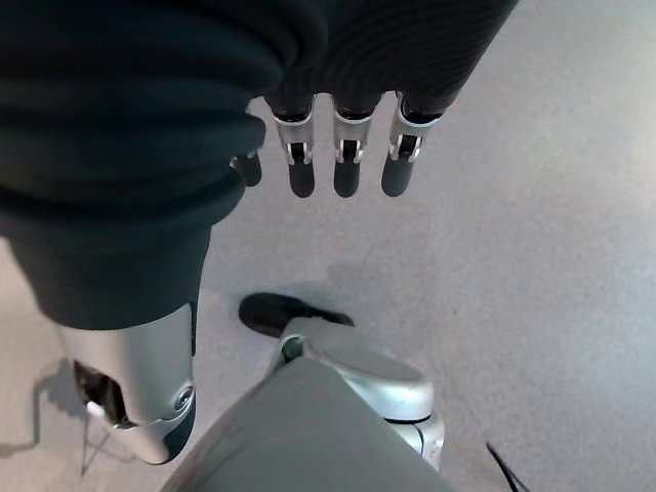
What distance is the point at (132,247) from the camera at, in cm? About 6.8 cm.
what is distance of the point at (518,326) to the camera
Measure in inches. About 21.2 in.
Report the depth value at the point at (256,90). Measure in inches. About 2.7 in.
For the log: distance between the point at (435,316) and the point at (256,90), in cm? About 53.9 cm.
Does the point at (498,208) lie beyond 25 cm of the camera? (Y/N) Y.
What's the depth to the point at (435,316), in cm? About 54.5 cm.
